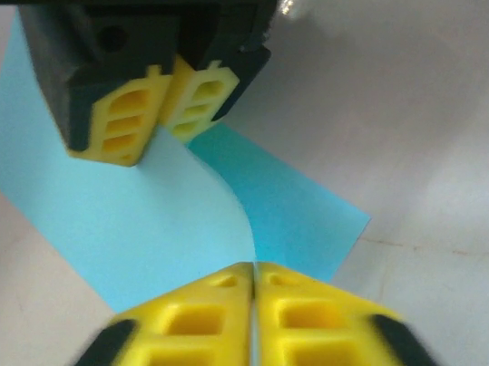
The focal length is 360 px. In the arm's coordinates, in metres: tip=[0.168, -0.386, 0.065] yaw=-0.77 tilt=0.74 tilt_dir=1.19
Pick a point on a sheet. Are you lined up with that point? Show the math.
Sheet: pixel (139, 221)
Going straight down, the gripper lands at: (295, 263)
Offset right in the image: about -0.070 m
Offset up in the image: about 0.017 m
Image right, in the arm's axes = (cos(yaw), sin(yaw)) = (cos(-0.77), sin(-0.77)) = (0.718, -0.696)
Image up, in the arm's axes = (-sin(yaw), cos(yaw)) = (0.696, 0.718)
Move = offset right * image right + offset up * image up = -0.070 * (0.718, -0.696) + 0.017 * (0.696, 0.718) = (-0.038, 0.061) m
Target = tip + move = (0.168, -0.386) + (-0.038, 0.061) = (0.130, -0.325) m
Length of the move = sqrt((-0.038)^2 + 0.061^2) = 0.072 m
Lined up (within 0.02 m)? 0.072 >= 0.02, so no
